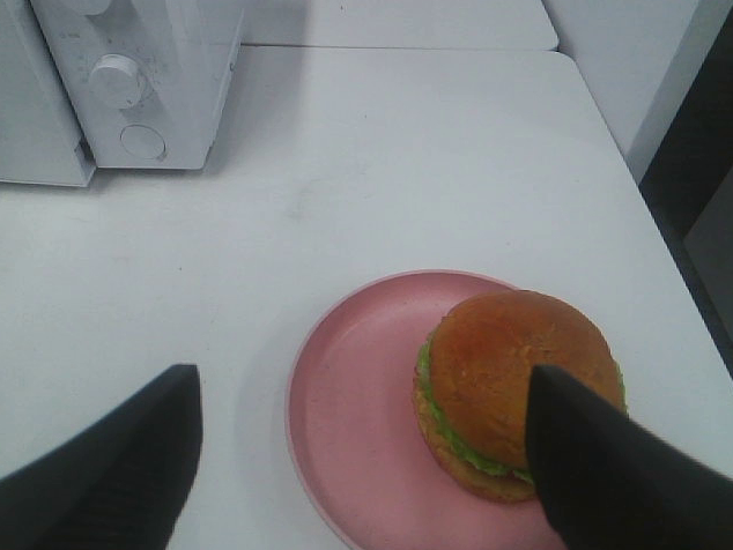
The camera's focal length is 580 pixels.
1. Find a pink plate. Give the pixel, then the depth in inches.
<356, 428>, 14.7 inches
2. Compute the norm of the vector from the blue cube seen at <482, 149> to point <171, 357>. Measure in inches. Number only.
No blue cube in view
3. how far is it point <221, 440> to point <686, 42>
Measure in inches. Number only.
19.3
